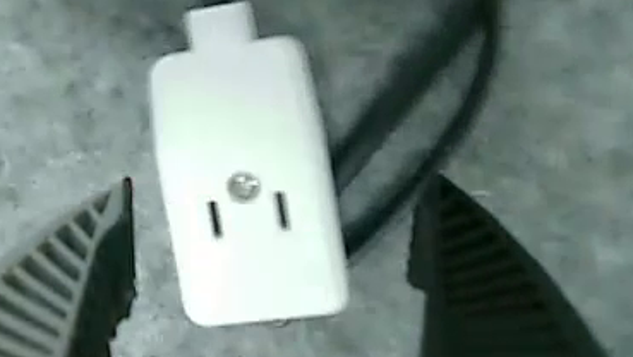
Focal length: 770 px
Need to know how long the plug at (x=239, y=127) is before moving on.
(A) 21 mm
(B) 34 mm
(C) 56 mm
C
To pick up the plug at (x=239, y=127), how wide is it across?
(A) 17 mm
(B) 30 mm
B
